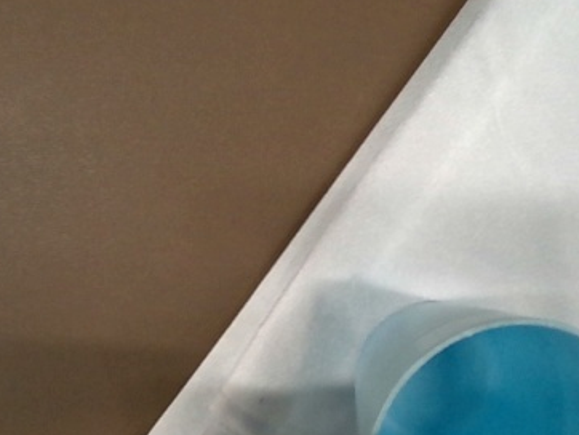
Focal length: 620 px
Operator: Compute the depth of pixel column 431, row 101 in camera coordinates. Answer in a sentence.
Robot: From the viewpoint of this photo, pixel column 431, row 101 is 22.9 cm away.
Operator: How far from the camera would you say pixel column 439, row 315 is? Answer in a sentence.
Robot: The camera is separated from pixel column 439, row 315 by 21.3 cm.
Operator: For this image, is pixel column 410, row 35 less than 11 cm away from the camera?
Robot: No.
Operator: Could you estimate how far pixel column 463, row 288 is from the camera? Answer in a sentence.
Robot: The distance between the lens and pixel column 463, row 288 is 23.2 cm.
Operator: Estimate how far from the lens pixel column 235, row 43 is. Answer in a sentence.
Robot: The distance from the camera to pixel column 235, row 43 comes out to 22.9 cm.
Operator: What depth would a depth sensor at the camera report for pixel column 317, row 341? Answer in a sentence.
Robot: Relative to the camera, pixel column 317, row 341 sits at a depth of 22.8 cm.
